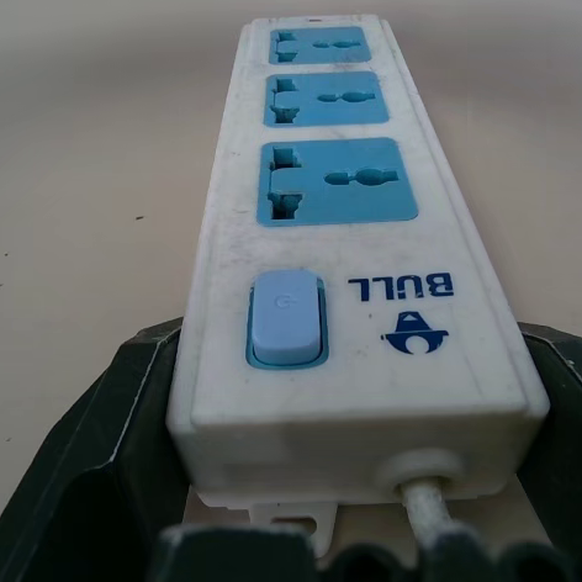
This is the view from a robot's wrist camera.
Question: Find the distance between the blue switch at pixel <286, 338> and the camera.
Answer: about 2.8 in

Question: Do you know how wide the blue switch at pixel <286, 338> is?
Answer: about 0.4 in

